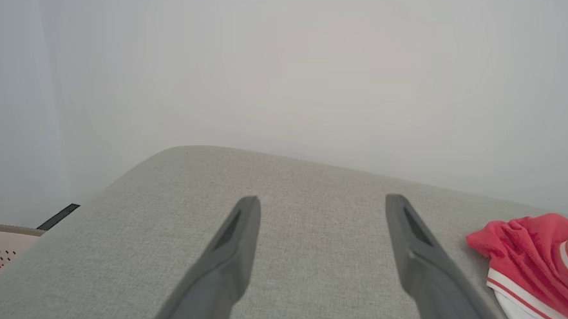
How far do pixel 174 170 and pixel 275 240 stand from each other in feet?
0.682

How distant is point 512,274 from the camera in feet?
0.935

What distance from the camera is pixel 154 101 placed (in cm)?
72.9

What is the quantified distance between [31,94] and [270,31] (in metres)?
0.525

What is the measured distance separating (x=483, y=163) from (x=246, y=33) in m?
0.583

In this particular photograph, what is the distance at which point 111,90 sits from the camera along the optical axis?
2.404 ft

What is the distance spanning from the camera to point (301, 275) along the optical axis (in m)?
0.301

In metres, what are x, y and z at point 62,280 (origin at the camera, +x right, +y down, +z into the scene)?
(-0.187, 0.103, 0.291)

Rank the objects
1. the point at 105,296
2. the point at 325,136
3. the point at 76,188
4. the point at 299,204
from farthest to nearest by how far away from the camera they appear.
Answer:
the point at 76,188, the point at 325,136, the point at 299,204, the point at 105,296

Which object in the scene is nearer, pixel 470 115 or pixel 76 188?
pixel 470 115

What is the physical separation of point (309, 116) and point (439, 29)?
1.001 ft

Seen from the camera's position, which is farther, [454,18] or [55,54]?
[55,54]

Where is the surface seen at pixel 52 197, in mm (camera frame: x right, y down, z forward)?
(-578, 94, 863)

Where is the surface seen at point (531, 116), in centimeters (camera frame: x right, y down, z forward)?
(52.5, -9.2, 60.3)

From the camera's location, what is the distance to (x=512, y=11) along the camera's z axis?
1.694 ft

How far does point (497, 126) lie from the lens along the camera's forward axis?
0.625 metres

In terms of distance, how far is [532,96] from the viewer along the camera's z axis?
584 millimetres

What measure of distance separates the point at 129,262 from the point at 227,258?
0.273 meters

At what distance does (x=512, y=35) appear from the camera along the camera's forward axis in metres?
0.535

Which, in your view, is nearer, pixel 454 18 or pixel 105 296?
pixel 105 296

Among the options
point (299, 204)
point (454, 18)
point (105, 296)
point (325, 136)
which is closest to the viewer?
point (105, 296)

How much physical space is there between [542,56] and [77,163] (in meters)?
1.078

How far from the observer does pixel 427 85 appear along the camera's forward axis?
60.5cm
